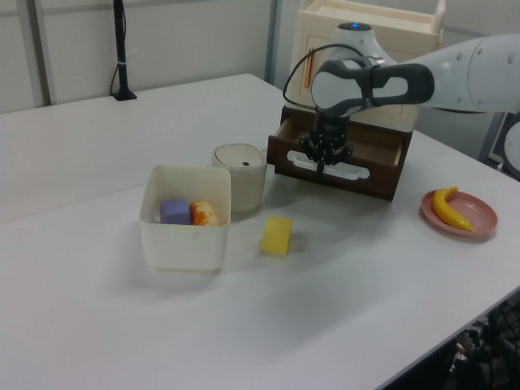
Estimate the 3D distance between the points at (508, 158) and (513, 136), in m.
0.033
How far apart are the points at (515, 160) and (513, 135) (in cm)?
3.1
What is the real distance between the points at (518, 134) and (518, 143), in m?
0.011
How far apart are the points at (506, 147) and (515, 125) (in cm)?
3.0
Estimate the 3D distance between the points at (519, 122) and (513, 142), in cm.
2.5
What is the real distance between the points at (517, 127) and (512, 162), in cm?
4.5
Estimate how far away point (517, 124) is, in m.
0.604
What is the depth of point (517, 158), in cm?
60.6
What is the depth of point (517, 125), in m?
0.605
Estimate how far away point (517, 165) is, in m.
0.612
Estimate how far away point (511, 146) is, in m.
0.612
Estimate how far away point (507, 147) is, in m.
0.622
